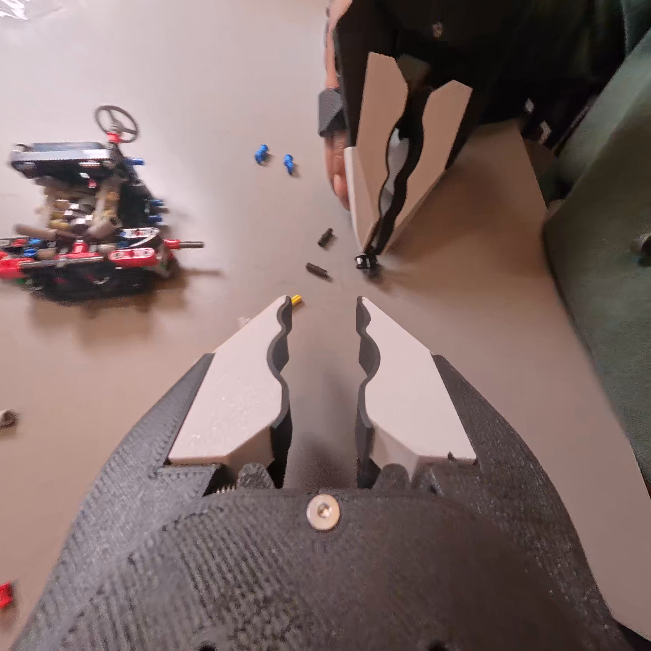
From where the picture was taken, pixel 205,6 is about 32.9 cm away.
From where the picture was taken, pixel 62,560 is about 4.7 cm away.
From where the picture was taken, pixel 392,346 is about 9.9 cm away.
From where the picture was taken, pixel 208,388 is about 8.0 cm away.
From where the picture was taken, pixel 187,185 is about 22.1 cm away.
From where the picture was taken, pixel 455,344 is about 18.8 cm away.
